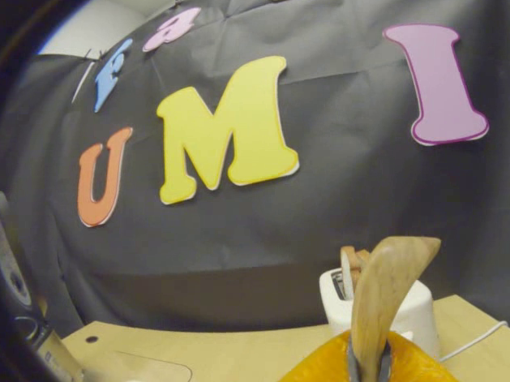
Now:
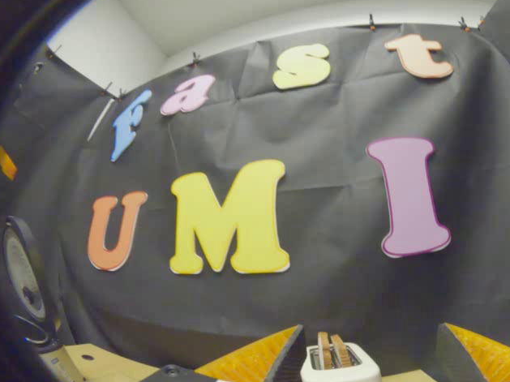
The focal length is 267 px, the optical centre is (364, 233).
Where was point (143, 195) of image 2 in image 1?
[128, 130]
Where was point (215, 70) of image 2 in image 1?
[200, 3]
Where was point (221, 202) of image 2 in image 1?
[213, 109]
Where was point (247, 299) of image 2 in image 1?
[250, 217]
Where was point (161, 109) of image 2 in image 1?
[143, 48]
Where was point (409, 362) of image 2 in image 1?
[448, 286]
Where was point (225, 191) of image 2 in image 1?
[217, 98]
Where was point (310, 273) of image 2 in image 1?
[325, 173]
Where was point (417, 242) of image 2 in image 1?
[451, 129]
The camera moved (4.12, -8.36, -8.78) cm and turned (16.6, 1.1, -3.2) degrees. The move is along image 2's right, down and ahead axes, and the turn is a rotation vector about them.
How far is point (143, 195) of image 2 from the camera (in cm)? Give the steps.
In image 1: (128, 130)
Lens distortion: too large to triangulate
Depth ≈ 61.3 cm
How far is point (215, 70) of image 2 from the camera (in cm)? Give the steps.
In image 1: (200, 3)
Lens distortion: too large to triangulate
Depth ≈ 74.1 cm
